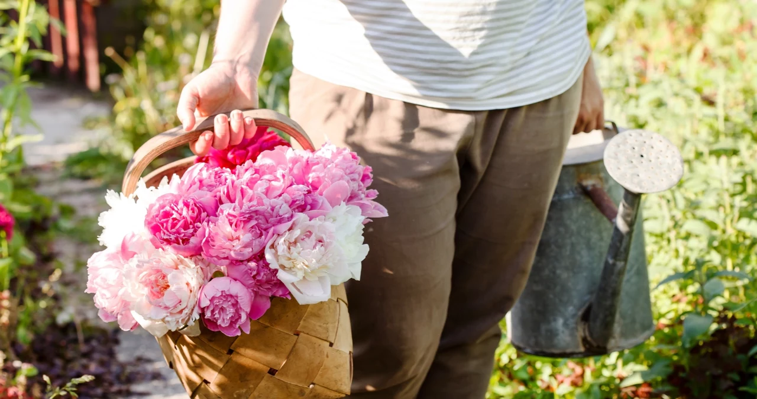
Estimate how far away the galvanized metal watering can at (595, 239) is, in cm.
222.1
